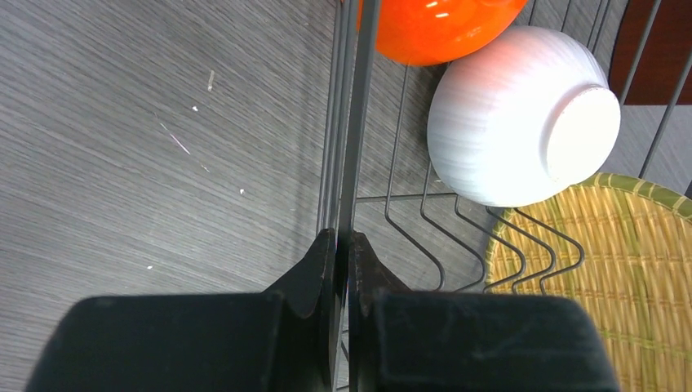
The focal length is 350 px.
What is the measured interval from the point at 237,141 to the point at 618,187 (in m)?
0.25

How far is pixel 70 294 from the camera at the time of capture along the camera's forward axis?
20.4cm

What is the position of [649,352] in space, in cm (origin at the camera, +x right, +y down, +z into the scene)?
(19.7, 10.1, 22.7)

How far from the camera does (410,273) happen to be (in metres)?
0.30

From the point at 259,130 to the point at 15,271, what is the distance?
0.500ft

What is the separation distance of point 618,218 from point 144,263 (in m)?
0.31

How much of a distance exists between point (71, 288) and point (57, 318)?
0.02 metres

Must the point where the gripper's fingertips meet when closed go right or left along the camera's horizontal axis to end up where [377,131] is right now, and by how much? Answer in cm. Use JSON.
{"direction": "right", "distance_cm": 2.5}

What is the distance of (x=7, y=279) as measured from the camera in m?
0.19

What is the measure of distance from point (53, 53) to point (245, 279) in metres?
0.16

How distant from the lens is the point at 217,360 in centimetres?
3.1

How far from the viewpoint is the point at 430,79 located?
24.5cm

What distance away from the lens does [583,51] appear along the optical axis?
192 mm

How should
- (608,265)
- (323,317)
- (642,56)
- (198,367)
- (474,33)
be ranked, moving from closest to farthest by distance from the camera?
(198,367), (323,317), (474,33), (608,265), (642,56)

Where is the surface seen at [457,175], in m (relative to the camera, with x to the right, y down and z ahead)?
(0.070, -0.014, 0.223)

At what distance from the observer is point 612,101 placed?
7.32 inches

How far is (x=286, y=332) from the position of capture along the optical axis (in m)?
0.04

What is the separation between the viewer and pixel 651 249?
222 millimetres

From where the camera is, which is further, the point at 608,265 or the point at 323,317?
the point at 608,265

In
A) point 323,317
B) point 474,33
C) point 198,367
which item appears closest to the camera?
point 198,367

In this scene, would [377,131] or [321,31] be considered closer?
[321,31]

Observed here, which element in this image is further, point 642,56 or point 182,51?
point 642,56

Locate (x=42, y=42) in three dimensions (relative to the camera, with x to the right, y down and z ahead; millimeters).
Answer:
(-140, -71, 161)

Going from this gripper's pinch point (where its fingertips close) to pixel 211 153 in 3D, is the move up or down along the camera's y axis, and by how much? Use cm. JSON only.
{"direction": "up", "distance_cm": 4.4}

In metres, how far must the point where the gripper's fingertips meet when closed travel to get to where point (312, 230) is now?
0.10

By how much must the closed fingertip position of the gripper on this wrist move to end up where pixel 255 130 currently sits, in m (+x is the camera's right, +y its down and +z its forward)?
(-0.051, -0.058, 0.063)

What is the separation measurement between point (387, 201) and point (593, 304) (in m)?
0.17
